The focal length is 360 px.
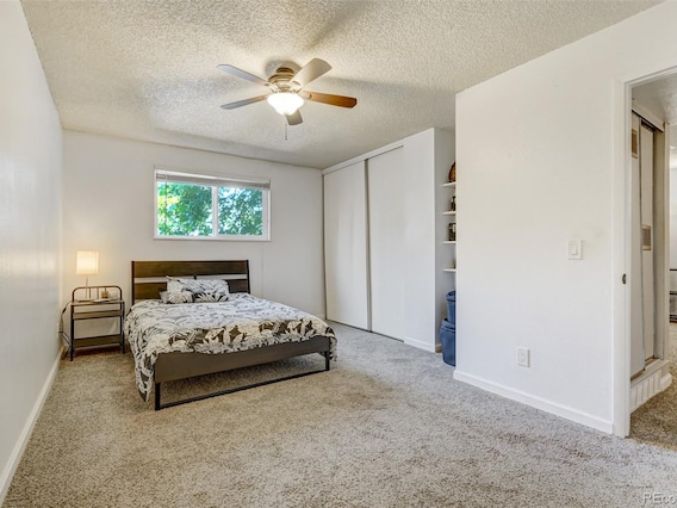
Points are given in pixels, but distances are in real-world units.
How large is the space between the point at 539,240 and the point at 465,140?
1.06m

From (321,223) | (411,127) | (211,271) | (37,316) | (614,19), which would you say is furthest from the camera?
(321,223)

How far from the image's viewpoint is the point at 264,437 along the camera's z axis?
2.19 m

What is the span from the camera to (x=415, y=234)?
167 inches

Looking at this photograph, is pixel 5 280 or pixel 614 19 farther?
pixel 614 19

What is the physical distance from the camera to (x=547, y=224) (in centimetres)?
252

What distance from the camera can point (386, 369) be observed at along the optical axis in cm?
346

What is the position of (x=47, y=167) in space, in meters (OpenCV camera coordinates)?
(-2.40, -0.71, 2.99)

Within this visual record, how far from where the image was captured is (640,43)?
2.10 meters

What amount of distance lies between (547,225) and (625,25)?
1.24m

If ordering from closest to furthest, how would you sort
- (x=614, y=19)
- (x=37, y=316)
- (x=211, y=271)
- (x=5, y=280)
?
(x=5, y=280), (x=614, y=19), (x=37, y=316), (x=211, y=271)

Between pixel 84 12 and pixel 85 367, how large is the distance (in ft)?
9.94

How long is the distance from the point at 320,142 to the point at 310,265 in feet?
6.71

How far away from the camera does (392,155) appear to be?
468cm

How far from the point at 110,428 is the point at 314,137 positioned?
344 cm

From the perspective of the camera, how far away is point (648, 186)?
9.67ft

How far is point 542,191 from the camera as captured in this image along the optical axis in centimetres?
255

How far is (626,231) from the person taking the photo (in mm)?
2184

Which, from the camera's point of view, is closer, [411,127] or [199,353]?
[199,353]

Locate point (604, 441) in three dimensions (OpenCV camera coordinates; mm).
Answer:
(1547, 1091, 2110)

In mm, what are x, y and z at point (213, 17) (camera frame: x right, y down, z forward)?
(-731, -1388, 2129)

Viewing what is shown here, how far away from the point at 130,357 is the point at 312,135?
3190 millimetres

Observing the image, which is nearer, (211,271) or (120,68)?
(120,68)
